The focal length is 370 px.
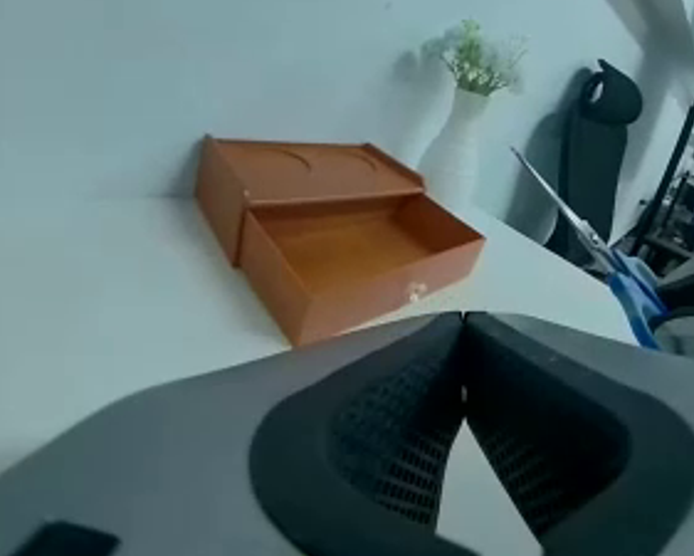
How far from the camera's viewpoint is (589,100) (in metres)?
0.878

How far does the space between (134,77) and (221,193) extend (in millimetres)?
157

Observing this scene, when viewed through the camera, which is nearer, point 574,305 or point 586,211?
point 574,305

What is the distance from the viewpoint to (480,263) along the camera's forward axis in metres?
0.530

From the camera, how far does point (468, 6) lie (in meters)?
0.500

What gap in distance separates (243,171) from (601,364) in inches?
15.94

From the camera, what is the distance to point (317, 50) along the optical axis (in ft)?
1.435

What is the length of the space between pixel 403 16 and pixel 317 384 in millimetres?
555

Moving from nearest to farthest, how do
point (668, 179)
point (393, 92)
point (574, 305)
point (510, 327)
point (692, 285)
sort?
point (510, 327) → point (692, 285) → point (574, 305) → point (393, 92) → point (668, 179)

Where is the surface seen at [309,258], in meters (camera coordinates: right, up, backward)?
(-0.042, 0.022, -0.447)

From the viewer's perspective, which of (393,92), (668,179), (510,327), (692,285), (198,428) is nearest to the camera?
(198,428)

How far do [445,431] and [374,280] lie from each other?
24.7cm

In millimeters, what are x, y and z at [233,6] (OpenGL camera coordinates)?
(-148, 286, -353)

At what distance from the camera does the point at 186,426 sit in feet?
0.242

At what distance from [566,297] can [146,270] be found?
1.713 ft

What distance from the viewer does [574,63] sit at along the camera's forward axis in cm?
79.8

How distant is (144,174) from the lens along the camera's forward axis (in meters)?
0.440

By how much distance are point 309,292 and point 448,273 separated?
188 mm

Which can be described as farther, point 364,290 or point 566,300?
point 566,300

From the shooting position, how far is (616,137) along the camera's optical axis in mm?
1058

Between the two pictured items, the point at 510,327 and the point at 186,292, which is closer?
the point at 510,327

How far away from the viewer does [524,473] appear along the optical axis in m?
0.095

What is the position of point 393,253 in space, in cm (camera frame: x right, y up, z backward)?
(6.0, 3.1, -49.4)
